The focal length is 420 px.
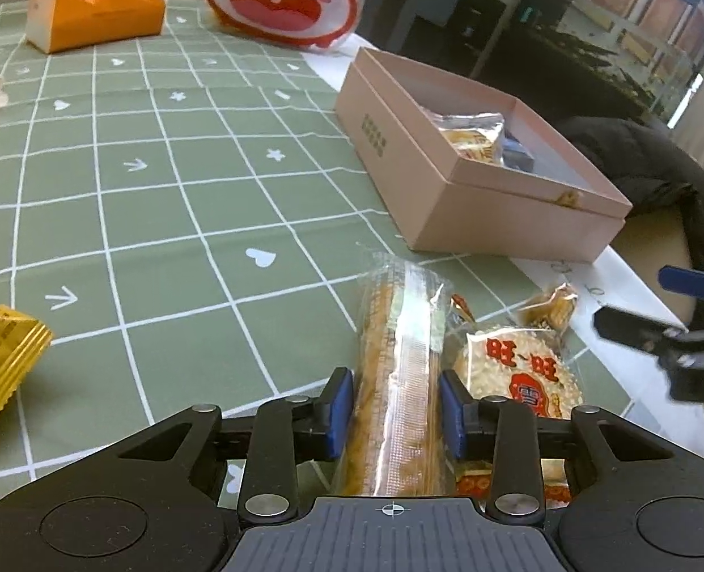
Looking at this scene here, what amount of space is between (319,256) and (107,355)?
0.12 m

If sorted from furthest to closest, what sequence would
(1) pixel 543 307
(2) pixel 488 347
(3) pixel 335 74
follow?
(3) pixel 335 74
(1) pixel 543 307
(2) pixel 488 347

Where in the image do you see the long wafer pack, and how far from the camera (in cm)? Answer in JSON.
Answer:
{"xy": [399, 387], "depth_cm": 12.9}

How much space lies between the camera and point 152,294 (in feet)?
0.56

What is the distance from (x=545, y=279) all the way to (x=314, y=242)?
17.0 centimetres

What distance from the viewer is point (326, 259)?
22.4 cm

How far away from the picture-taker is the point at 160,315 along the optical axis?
0.17 m

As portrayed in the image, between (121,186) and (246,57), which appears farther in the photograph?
(246,57)

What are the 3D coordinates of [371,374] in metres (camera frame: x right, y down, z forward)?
(0.006, 0.028, 0.134)

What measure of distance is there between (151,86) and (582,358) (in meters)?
0.39

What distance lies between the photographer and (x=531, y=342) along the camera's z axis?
0.573ft

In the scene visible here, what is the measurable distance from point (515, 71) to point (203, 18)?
1951 millimetres

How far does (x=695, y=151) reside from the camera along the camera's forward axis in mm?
2988

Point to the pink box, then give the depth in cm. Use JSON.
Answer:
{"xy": [481, 200], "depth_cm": 23.9}

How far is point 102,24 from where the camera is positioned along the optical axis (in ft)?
1.06

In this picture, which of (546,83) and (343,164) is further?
(546,83)

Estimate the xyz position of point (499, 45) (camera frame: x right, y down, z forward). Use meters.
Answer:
(0.780, -1.318, 1.947)

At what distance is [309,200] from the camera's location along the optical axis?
0.26m

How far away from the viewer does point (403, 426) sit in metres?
0.12
